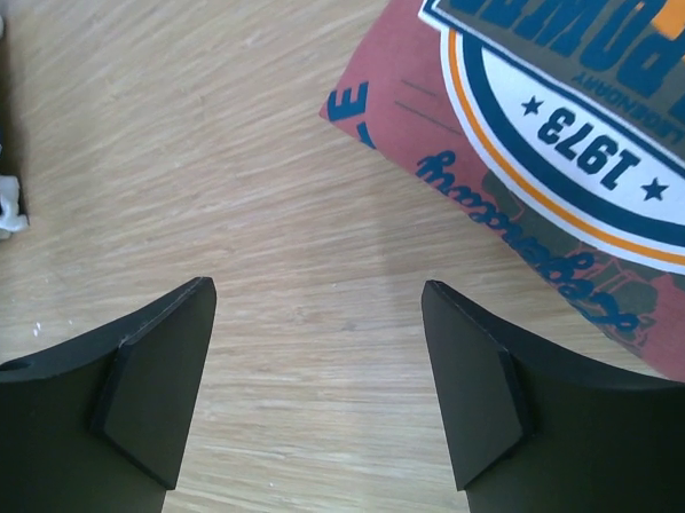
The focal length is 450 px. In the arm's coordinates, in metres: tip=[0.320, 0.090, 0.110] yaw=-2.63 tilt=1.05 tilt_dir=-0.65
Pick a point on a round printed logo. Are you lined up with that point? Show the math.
Round printed logo: at (574, 89)
Going straight down, the gripper lands at: (426, 280)
Gap right in the image ≈ 0.072 m
Gap up in the image ≈ 0.071 m
Image right, in the arm's axes = (cos(yaw), sin(yaw)) = (cos(-2.63), sin(-2.63)) = (-0.872, -0.490)
Image up, in the arm's axes = (-sin(yaw), cos(yaw)) = (0.490, -0.872)
Move = gap right × image right + gap up × image up = 0.072 × (-0.872, -0.490) + 0.071 × (0.490, -0.872) = (-0.028, -0.097) m
Target = tip + move = (0.320, 0.090) + (-0.028, -0.097) = (0.292, -0.007) m
Length of the move = √((-0.028)² + (-0.097)²) = 0.101 m
Lined up (within 0.02 m)? 0.101 ≥ 0.02, so no
